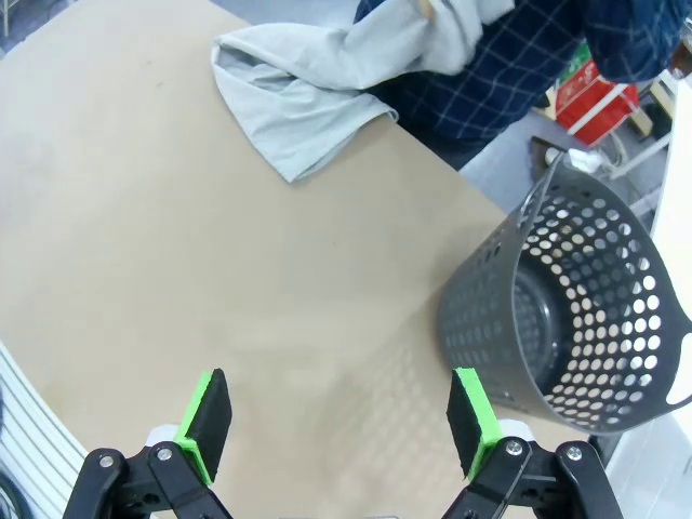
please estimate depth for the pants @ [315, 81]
522 millimetres.
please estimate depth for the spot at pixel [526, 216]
288 millimetres.
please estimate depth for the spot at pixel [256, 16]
1628 millimetres.
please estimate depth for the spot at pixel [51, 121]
439 millimetres.
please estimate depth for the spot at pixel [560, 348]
485 millimetres.
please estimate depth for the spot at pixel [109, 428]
364 millimetres.
